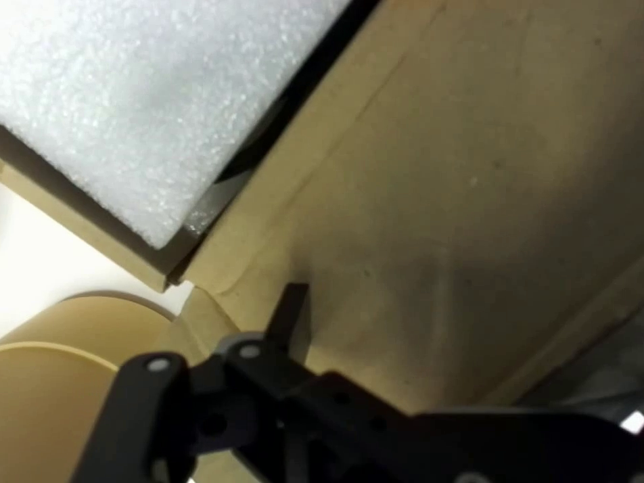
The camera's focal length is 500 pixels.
From the camera's viewpoint, the closer of point (110, 126) and point (44, 334) is point (110, 126).
From the camera's viewpoint, the closer of point (126, 238) and point (617, 45) is point (617, 45).
From the camera's viewpoint, the closer of point (343, 438) and point (73, 264) is point (343, 438).
Looking through the camera, point (61, 167) is about 144 mm away.
